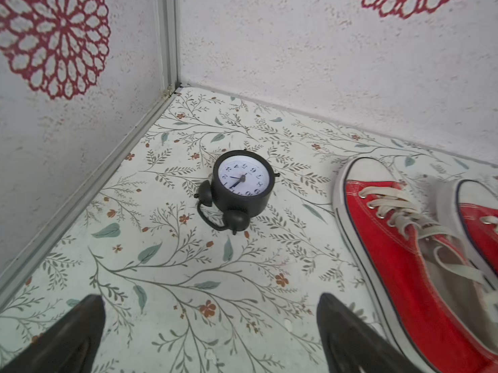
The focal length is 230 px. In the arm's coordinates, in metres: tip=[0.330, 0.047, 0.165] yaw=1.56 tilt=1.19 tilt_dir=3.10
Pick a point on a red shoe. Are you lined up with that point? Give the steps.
Red shoe: pixel (438, 326)
Where the gripper would land if lowered vertically: (204, 351)
Gap right in the image ≈ 0.201 m
Gap up in the image ≈ 0.013 m
Image right, in the arm's axes = (cos(yaw), sin(yaw)) = (cos(1.56), sin(1.56)) = (0.011, 1.000)
Image up, in the arm's axes = (-sin(yaw), cos(yaw)) = (-1.000, 0.011)
Move = gap right · image right + gap up · image up = 0.201 · (0.011, 1.000) + 0.013 · (-1.000, 0.011) = (-0.011, 0.201) m
New position = tip + move = (0.330, 0.047) + (-0.011, 0.201) = (0.319, 0.248) m
Length of the move = √((-0.011)² + 0.201²) = 0.201 m
Lined up (within 0.02 m)? 0.201 ≥ 0.02, so no
